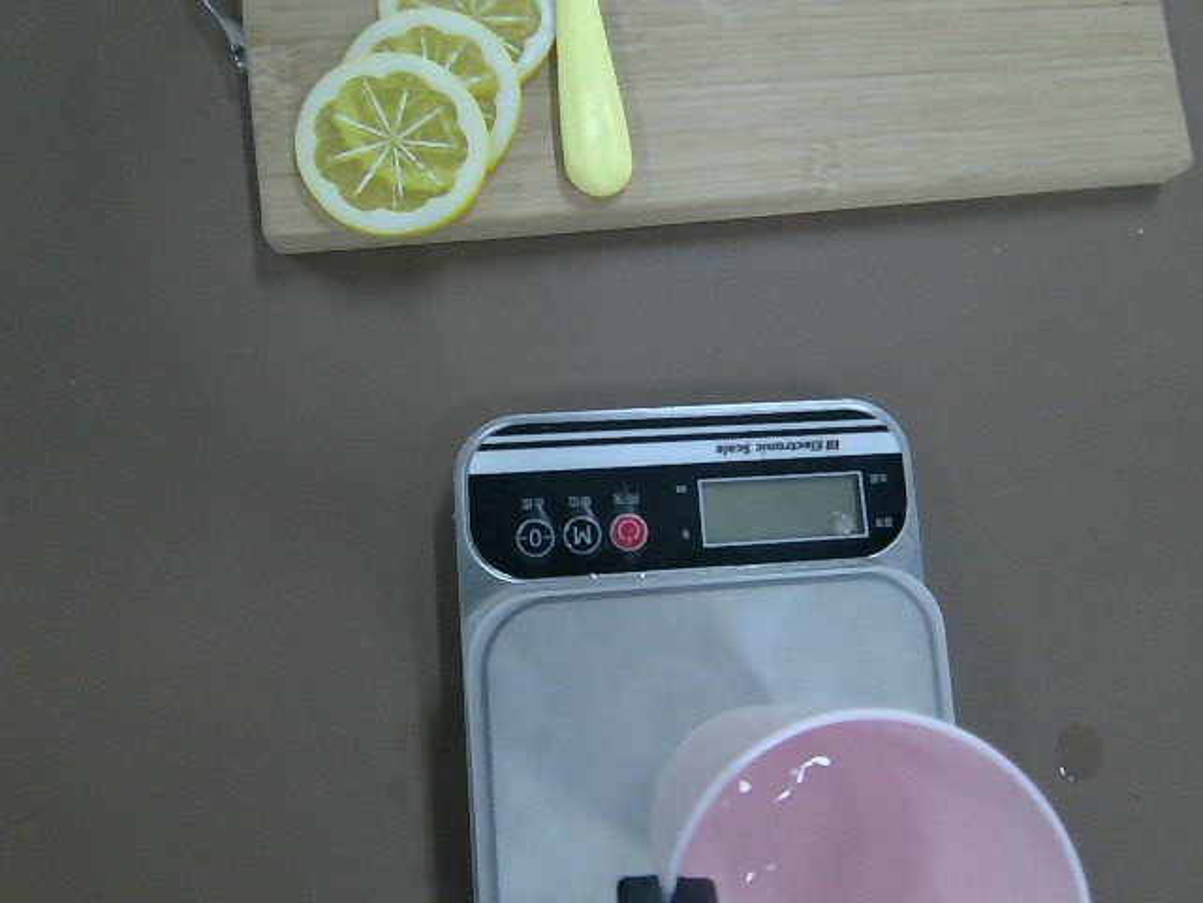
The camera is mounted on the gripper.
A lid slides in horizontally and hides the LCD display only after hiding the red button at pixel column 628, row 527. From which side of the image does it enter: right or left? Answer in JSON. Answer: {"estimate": "left"}
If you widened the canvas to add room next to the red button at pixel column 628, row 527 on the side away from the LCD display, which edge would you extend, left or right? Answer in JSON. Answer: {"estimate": "left"}
